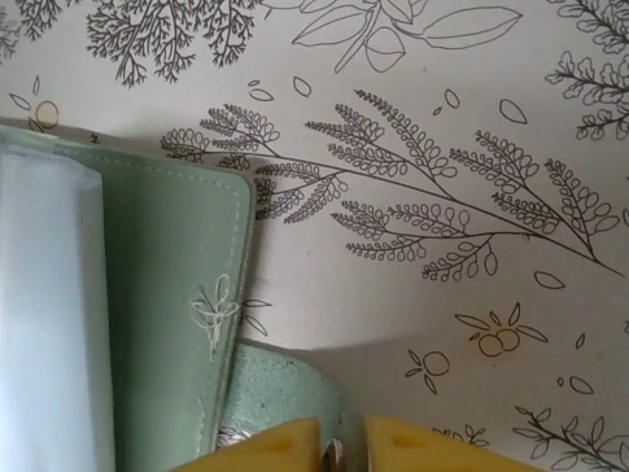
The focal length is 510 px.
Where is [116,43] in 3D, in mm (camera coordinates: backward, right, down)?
(-133, -51, -50)

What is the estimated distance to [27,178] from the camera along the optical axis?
0.421 ft

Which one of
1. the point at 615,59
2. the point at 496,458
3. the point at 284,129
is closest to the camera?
the point at 496,458

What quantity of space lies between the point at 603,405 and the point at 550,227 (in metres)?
0.040

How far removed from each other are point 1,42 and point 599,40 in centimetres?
15.1

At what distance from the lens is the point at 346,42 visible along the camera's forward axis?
0.116m

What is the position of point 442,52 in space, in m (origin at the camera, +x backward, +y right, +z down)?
(-0.110, 0.028, -0.040)

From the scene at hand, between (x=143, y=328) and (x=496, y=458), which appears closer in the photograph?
(x=496, y=458)

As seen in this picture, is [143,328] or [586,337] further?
[143,328]

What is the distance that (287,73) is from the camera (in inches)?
4.74

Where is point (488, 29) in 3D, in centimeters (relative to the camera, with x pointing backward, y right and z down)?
(-10.8, 3.7, -4.4)

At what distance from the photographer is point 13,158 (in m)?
0.129

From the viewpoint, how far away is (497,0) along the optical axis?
10.7 cm

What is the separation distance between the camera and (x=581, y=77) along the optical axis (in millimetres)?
103

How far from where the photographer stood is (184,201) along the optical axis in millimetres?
121

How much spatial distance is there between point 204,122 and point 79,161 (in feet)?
0.121

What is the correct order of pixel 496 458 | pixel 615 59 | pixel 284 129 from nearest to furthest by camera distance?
1. pixel 496 458
2. pixel 615 59
3. pixel 284 129

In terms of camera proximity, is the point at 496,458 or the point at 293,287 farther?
the point at 293,287

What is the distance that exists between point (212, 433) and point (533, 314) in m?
0.083

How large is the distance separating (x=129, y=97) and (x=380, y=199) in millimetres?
70

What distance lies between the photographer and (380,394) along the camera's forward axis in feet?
0.384

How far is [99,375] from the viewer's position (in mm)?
128

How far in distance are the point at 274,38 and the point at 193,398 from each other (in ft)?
0.298
